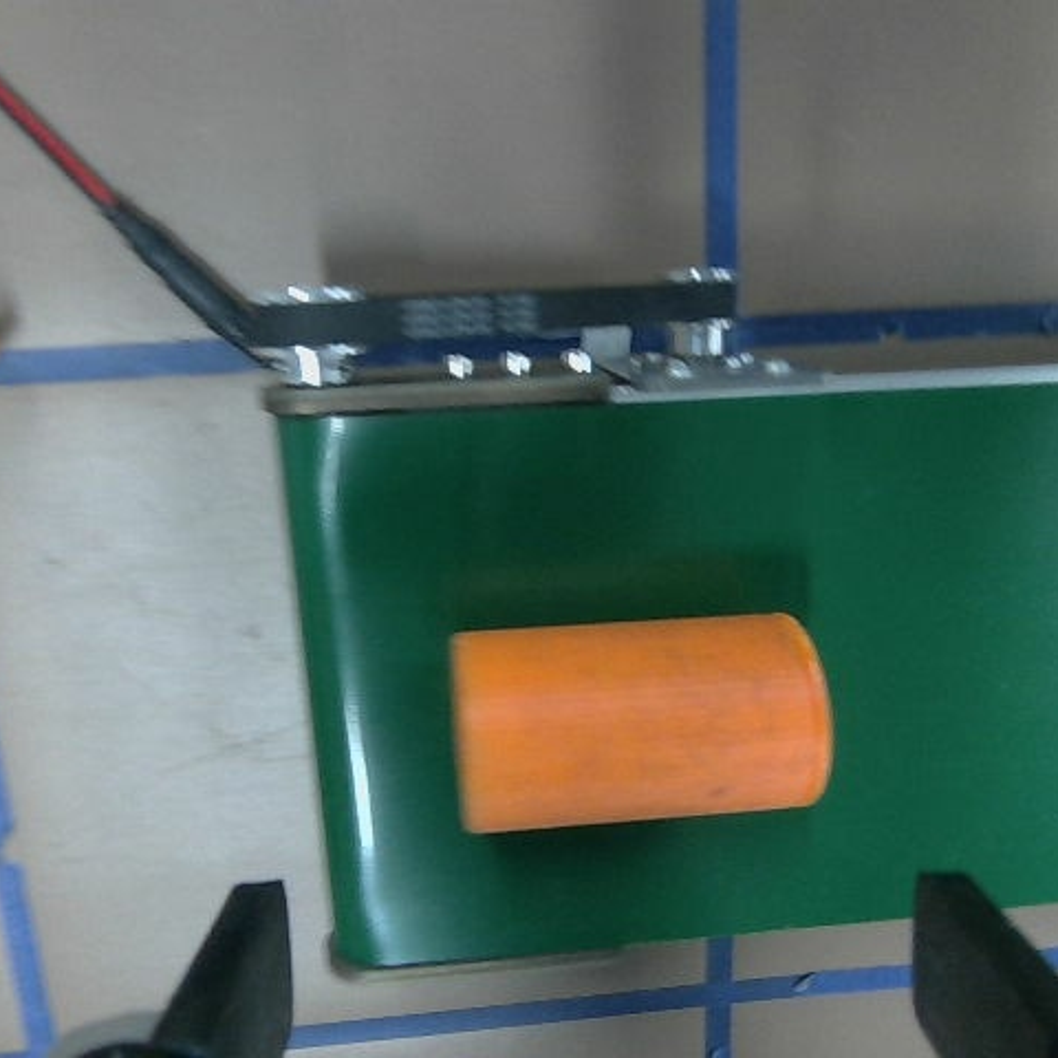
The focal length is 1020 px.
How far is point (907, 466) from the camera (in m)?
0.255
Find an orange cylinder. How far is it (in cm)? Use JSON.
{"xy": [695, 715], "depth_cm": 22.6}
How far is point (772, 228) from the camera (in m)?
0.305
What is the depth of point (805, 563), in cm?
25.8
